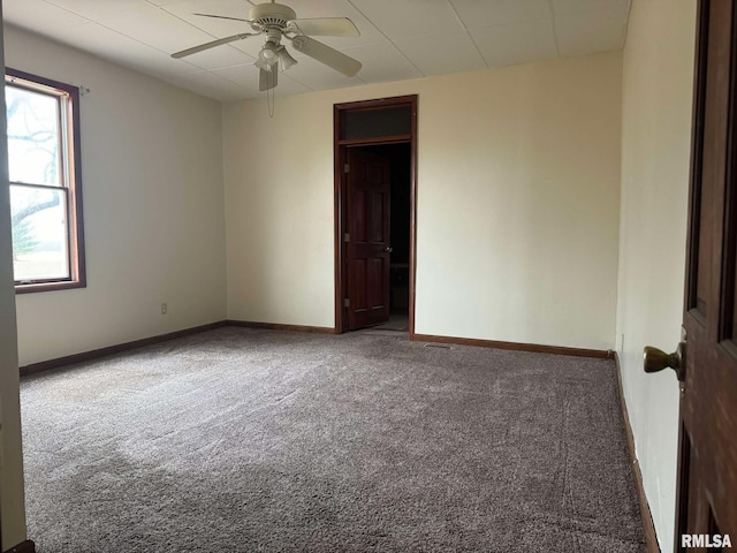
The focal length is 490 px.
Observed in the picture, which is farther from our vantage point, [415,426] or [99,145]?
[99,145]

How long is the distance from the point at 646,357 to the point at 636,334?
1982 millimetres

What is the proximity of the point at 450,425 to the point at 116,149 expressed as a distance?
398cm

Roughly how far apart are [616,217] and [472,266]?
4.48 feet

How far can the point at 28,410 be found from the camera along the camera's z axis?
3.14 m

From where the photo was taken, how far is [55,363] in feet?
13.8

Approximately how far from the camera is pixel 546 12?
140 inches

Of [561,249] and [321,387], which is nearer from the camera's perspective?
[321,387]

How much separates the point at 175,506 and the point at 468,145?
4064 mm

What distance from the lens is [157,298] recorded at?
17.1ft

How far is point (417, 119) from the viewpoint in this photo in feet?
16.7

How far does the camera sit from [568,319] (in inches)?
182

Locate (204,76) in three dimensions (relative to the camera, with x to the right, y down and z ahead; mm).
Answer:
(-1672, -2035, 5020)

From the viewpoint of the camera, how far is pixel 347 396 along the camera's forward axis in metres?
3.42

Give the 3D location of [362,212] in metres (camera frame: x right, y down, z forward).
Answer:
(-0.08, -0.77, 5.91)

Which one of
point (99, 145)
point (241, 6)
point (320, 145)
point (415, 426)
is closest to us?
point (415, 426)

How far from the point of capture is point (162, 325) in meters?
5.32

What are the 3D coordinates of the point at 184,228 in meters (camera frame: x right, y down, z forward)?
(-2.07, -0.54, 5.56)

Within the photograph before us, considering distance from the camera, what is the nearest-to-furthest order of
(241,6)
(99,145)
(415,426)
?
(415,426), (241,6), (99,145)

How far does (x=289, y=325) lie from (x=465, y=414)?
10.7 feet

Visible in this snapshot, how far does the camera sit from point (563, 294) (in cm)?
464

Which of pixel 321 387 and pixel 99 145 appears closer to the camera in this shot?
pixel 321 387

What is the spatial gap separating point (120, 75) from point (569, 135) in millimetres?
4262
